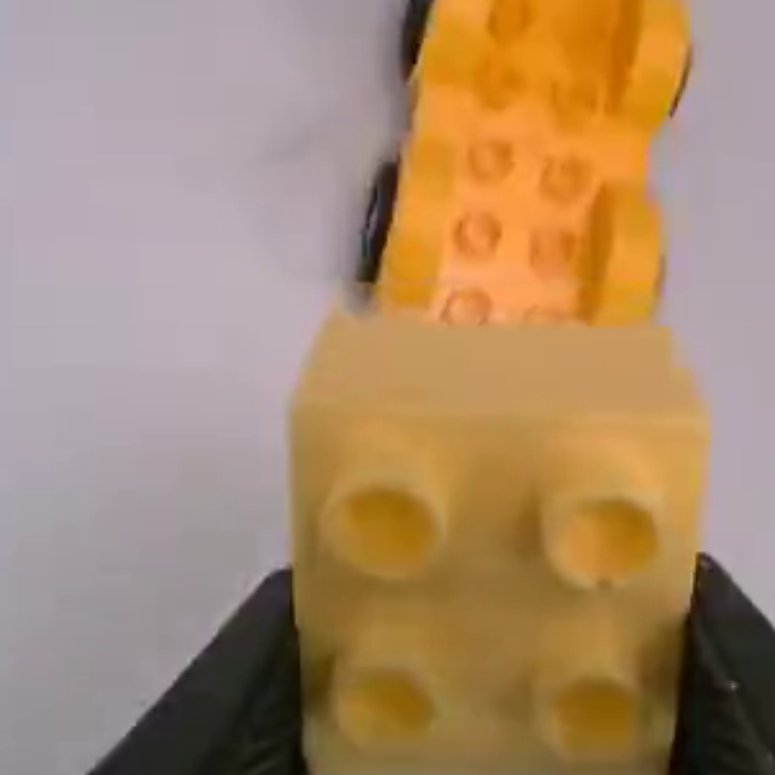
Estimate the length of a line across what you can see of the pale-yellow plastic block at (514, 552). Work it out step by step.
Physical size ~ 3.1 cm
Endpoints: (294, 545), (694, 559)
Size in the image = sqrt((694 - 294)**2 + (559 - 545)**2) = 400 px
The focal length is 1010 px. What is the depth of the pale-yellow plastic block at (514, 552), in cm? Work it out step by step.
Distance from the camera = focal length * physical size / size in the image = 1010 * 3.1 / 400 = 7.8 cm
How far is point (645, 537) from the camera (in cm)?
7.7
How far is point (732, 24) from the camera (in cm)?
25.1
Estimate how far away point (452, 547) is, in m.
0.078
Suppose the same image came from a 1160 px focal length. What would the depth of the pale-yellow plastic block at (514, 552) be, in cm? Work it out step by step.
Distance from the camera = focal length * physical size / size in the image = 1160 * 3.1 / 400 = 9.0 cm
